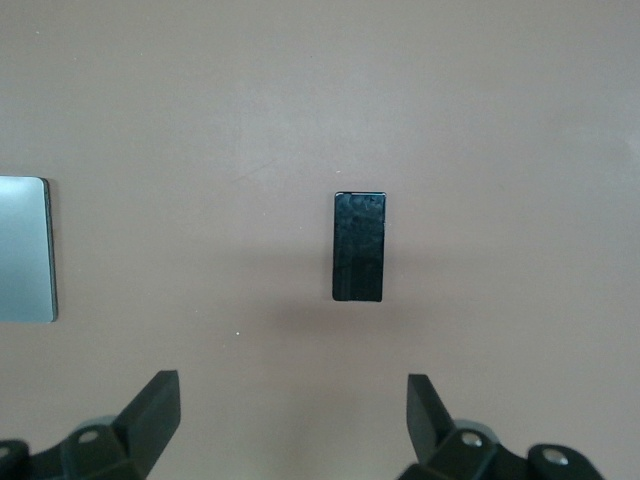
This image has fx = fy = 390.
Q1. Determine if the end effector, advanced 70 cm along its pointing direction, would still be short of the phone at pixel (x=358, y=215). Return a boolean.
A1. False

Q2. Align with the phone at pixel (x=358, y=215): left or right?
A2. Right

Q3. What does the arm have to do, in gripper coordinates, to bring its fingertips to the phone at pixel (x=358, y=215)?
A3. Right 6.5 cm, up 5.2 cm, forward 38.7 cm

